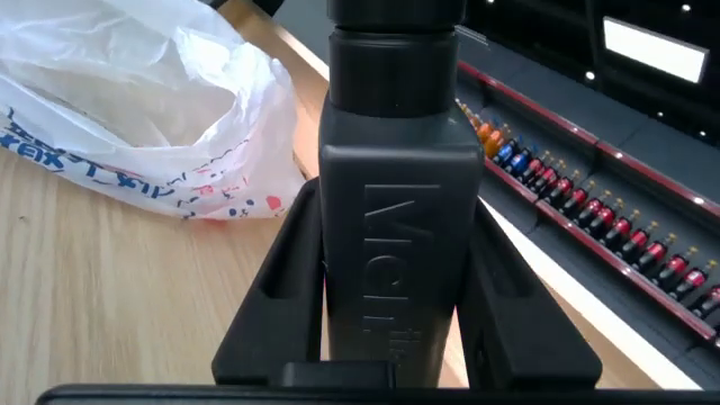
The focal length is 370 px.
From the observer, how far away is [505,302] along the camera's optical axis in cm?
7.7

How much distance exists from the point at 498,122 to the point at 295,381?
2450mm

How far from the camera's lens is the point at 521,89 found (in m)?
2.229

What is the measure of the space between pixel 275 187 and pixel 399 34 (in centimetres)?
30.6

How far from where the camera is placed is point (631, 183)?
1.751 meters

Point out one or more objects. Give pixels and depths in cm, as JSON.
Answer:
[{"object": "bottle", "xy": [396, 168], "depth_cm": 7.5}]

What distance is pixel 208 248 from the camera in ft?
0.962

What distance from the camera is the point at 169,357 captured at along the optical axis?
0.637 ft

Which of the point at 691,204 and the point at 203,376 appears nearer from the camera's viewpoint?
the point at 203,376

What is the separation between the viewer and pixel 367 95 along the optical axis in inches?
3.16

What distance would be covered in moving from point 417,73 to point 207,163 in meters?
0.229

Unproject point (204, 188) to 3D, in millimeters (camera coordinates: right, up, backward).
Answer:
(-121, 12, -285)

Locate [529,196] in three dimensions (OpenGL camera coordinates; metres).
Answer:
(0.853, 0.037, -1.848)

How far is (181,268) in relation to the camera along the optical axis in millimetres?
253

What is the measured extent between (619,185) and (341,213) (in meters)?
2.121

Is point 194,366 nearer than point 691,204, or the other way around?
point 194,366

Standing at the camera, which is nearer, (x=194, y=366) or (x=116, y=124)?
(x=194, y=366)

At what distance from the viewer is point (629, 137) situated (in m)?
1.810
